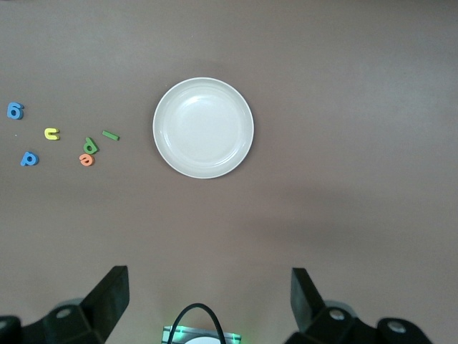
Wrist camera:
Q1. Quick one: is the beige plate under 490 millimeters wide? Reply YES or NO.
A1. YES

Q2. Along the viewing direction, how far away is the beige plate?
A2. 567 millimeters

